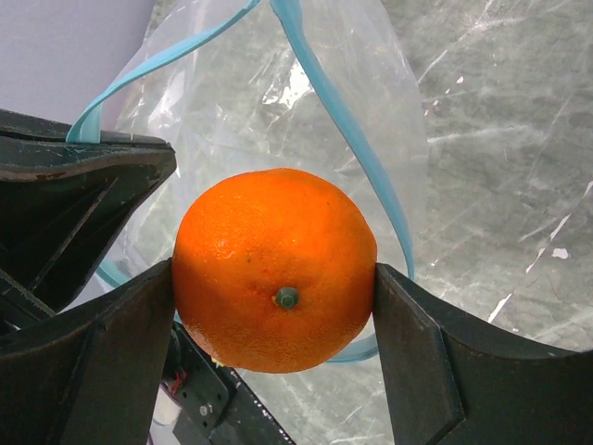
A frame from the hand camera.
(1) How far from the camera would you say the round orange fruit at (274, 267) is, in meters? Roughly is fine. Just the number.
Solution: 0.12
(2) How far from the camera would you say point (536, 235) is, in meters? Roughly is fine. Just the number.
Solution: 0.24
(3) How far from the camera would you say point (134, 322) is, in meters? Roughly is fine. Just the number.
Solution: 0.10
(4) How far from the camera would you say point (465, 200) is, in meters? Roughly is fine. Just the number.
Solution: 0.27
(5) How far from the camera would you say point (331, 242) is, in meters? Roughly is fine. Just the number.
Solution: 0.12
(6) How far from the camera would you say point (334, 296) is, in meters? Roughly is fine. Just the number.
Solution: 0.12
